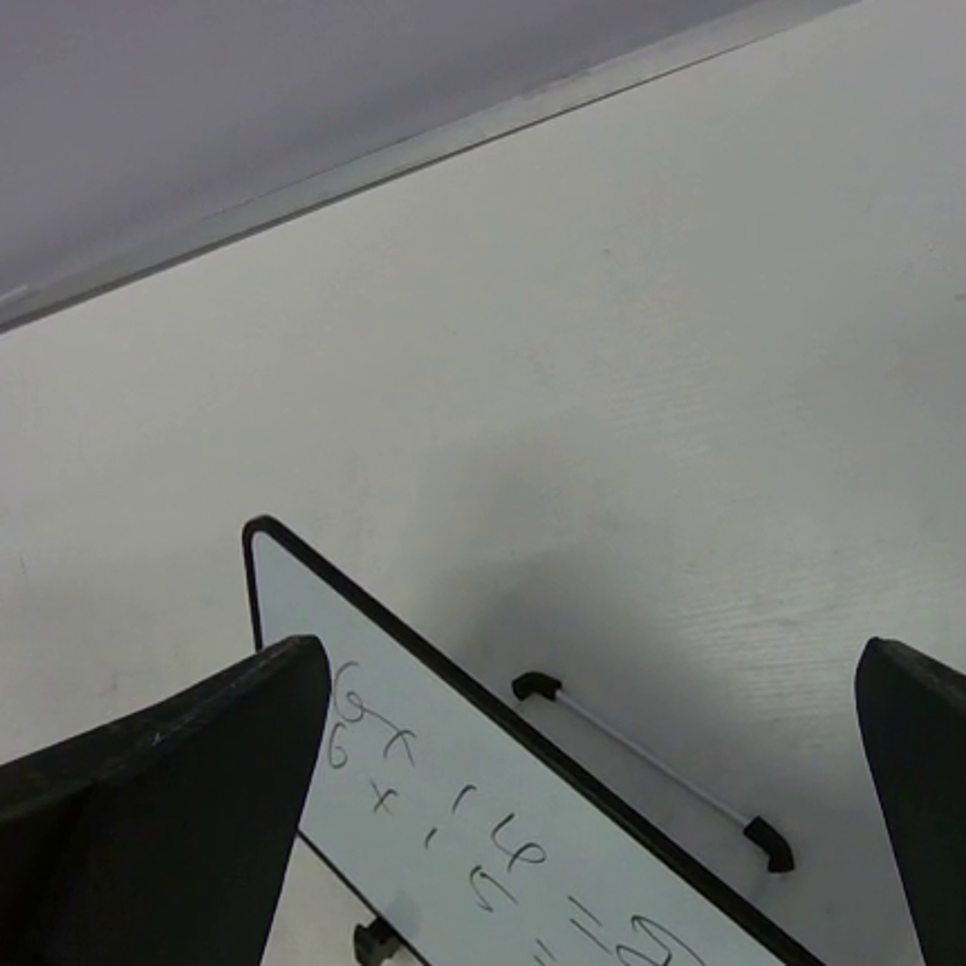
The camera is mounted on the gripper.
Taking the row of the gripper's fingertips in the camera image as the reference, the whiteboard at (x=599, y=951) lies below it.
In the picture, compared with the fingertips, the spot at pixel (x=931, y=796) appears lower.
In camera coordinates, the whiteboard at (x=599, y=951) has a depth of 30.3cm.
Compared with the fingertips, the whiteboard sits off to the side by 0.6cm to the right.
